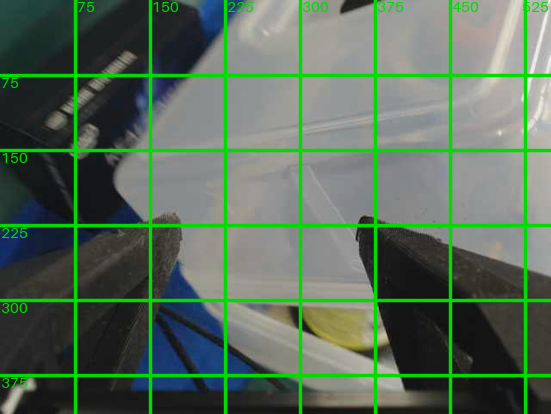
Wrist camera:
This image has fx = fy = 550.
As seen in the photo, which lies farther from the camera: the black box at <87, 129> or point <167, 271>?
The black box at <87, 129> is the more distant one.
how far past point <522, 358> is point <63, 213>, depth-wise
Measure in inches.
My estimate is 10.7 in.
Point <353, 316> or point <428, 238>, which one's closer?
That would be point <428, 238>.
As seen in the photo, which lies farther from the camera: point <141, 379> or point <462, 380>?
Probably point <141, 379>.
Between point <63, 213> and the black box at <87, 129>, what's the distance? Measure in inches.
Straight line: 3.3 in.
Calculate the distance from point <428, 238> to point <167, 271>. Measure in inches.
I'd say 2.8 in.
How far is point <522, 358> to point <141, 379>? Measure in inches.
Best guess: 10.7 in.
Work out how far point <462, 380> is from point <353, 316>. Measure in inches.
Close to 6.5 in.
